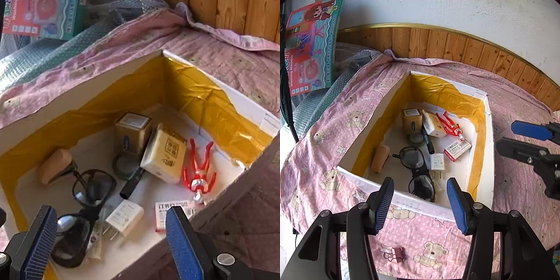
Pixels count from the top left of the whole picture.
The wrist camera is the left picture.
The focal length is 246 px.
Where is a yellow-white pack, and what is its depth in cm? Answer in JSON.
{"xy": [164, 158], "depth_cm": 32.7}
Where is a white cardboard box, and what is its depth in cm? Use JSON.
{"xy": [16, 138], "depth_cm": 31.0}
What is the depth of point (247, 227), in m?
0.282
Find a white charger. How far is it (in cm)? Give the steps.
Location: (124, 216)
Endpoints: (115, 208), (136, 225)
Size in pixels = sqrt((136 - 115)^2 + (225 - 208)^2) = 27 px
True size: about 3.4 cm
Depth = focal length * true size / size in pixels = 246 * 3.4 / 27 = 31.0 cm
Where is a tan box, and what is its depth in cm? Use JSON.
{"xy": [132, 130], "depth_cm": 34.2}
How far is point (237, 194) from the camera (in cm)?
23.2
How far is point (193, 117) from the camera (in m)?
0.380
